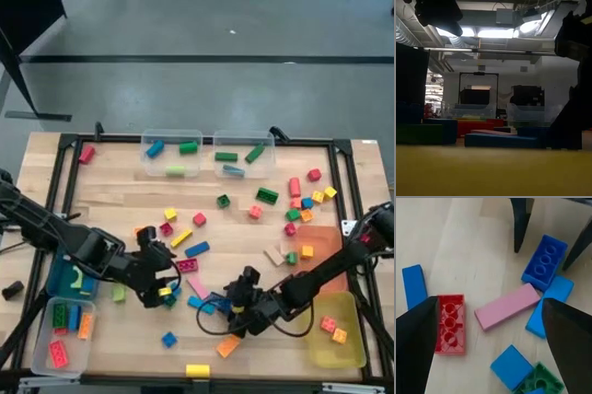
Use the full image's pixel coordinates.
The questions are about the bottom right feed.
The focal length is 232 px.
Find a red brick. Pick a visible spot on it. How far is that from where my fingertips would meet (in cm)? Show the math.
Where the fingertips would meet: at (485, 308), depth ≈ 11.0 cm
Red brick: at (450, 324), depth ≈ 25.5 cm
Forward = object depth - fingertip depth = 25.5 - 11.0 = 14.5 cm
Right of the fingertips ≈ -2.5 cm
Down from the fingertips ≈ 4.3 cm
Distance = sqrt(forward^2 + right^2 + down^2) = sqrt(14.5^2 + (-2.5)^2 + 4.3^2) = 15.3 cm
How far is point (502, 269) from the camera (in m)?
0.302
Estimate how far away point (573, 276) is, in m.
0.292
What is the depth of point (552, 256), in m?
0.285
